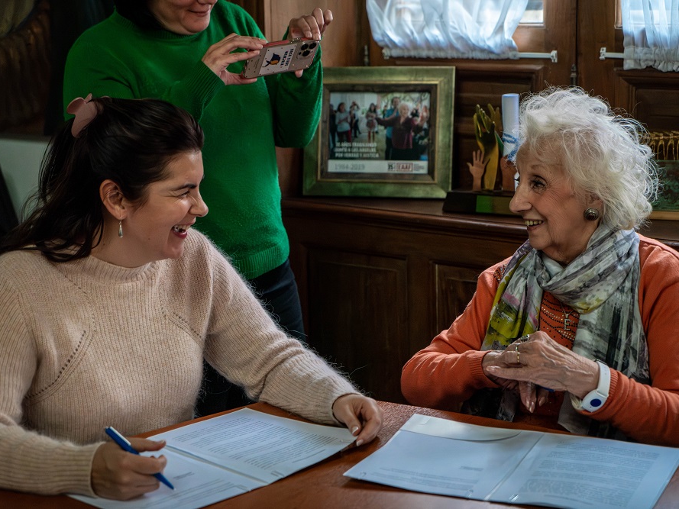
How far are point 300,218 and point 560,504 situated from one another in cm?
191

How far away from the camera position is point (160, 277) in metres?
1.62

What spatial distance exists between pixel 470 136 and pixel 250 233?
1.15 metres

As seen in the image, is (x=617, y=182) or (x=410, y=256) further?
(x=410, y=256)

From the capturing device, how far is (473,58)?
291cm

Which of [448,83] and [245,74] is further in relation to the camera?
[448,83]

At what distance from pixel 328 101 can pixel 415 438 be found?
1.79m

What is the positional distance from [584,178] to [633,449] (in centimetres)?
61

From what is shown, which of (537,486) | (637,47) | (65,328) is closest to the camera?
(537,486)

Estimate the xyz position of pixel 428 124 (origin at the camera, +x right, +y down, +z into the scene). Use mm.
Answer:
(301, -442, 2926)

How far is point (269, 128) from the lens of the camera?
2.18 m

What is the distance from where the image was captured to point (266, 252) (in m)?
2.13

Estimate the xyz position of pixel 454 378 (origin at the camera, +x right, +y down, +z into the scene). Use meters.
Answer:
(0.23, 0.24, 1.69)

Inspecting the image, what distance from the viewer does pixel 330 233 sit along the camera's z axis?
2890 mm

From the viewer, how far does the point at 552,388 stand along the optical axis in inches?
60.4

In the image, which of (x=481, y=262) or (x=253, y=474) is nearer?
(x=253, y=474)

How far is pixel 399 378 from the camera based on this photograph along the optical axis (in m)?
2.90

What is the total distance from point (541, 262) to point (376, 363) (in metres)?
1.19

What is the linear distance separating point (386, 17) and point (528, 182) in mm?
1434

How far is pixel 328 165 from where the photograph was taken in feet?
9.86

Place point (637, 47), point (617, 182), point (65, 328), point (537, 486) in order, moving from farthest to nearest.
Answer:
point (637, 47) > point (617, 182) > point (65, 328) > point (537, 486)

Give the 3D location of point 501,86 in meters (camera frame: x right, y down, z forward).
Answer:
(0.54, -0.56, 2.89)

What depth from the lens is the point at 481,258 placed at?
2576mm
